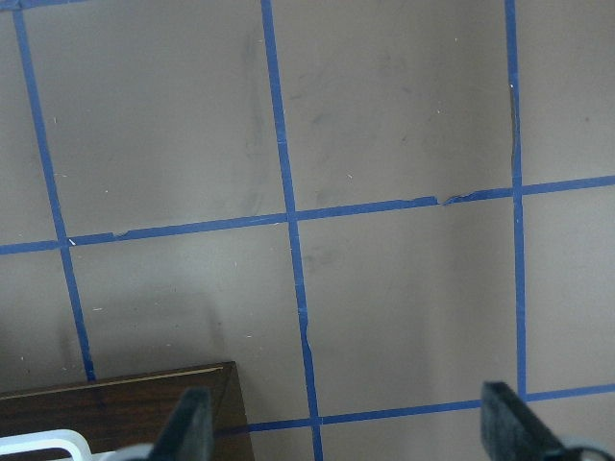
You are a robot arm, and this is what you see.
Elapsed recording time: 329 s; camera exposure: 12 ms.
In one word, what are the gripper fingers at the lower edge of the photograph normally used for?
Grasping
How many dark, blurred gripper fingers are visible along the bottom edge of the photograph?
Two fingers
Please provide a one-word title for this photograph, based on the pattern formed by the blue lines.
Grid
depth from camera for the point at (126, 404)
45.1cm from the camera.
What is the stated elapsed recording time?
The elapsed recording time is 329 s.
